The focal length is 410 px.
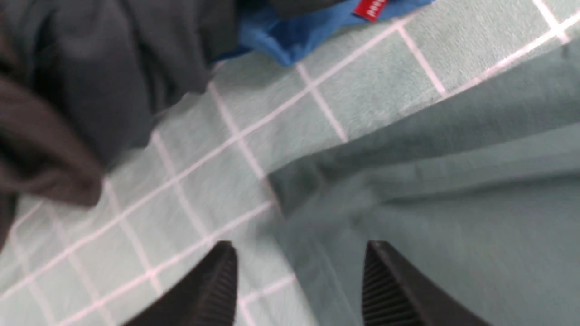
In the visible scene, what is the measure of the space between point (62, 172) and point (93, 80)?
5.5 cm

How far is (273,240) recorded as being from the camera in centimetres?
20.9

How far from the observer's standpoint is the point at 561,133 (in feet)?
0.51

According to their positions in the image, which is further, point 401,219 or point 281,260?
point 281,260

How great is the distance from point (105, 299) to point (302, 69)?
7.28 inches

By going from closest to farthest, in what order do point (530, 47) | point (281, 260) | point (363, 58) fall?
point (530, 47)
point (363, 58)
point (281, 260)

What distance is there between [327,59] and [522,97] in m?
0.08

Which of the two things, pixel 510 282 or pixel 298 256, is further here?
pixel 298 256

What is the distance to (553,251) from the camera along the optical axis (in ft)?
0.52

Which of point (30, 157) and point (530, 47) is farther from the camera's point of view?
point (30, 157)

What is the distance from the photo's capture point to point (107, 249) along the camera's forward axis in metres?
0.25

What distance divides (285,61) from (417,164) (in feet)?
0.24

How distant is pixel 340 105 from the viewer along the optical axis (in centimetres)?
19.2

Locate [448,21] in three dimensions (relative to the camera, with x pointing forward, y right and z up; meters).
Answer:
(0.171, 0.065, 0.061)

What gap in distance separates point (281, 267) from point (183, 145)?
3.37 inches

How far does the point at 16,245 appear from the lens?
0.28 metres

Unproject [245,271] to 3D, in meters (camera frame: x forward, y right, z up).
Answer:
(0.216, -0.024, -0.055)

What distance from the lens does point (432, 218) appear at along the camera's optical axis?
0.17 metres

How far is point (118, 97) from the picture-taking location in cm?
18.2

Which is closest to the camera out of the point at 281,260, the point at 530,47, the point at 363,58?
the point at 530,47

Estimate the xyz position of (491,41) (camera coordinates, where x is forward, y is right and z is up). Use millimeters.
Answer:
(165, 80, 51)

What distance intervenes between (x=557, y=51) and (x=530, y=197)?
56 millimetres

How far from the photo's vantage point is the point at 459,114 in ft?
0.55
